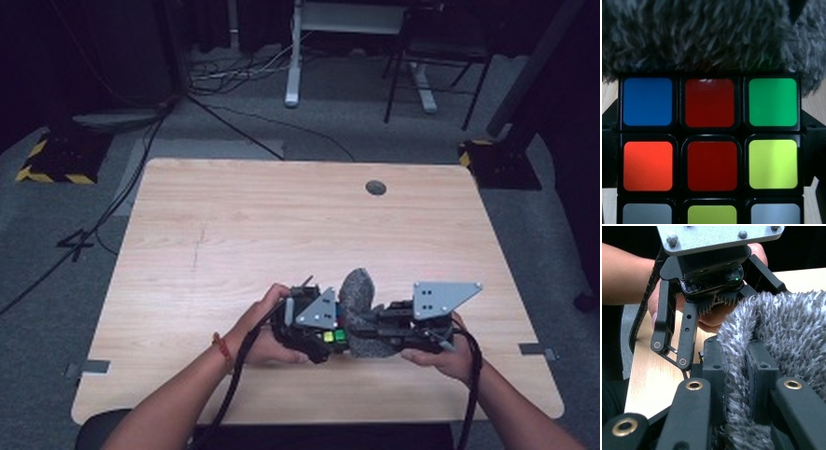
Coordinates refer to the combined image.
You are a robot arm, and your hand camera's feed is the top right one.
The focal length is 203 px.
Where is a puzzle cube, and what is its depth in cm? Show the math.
Pixel: (711, 154)
Edge pixels: (619, 148), (802, 148)
Size in pixels = 802 − 619 = 183 px
True size ≈ 6.3 cm
Distance from the camera = focal length × true size ÷ size in pixels = 203 × 6.3 ÷ 183 = 7.0 cm
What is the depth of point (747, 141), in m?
0.070
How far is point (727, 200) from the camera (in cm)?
6.9
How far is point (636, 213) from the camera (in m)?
0.069
